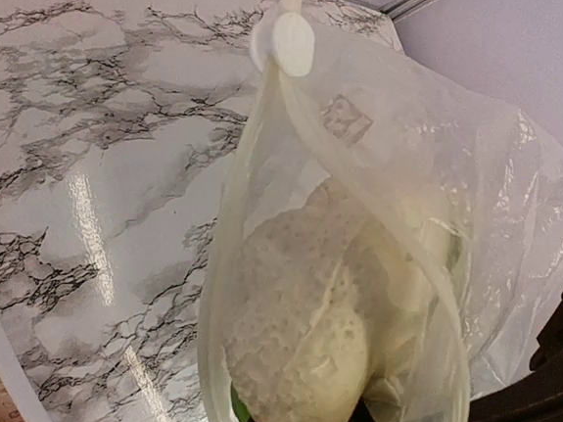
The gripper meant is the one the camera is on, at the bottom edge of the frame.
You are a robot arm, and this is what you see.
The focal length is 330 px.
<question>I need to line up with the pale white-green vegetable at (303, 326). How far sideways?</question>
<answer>left by 0.2cm</answer>
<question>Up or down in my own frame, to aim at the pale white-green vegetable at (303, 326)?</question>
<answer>up</answer>
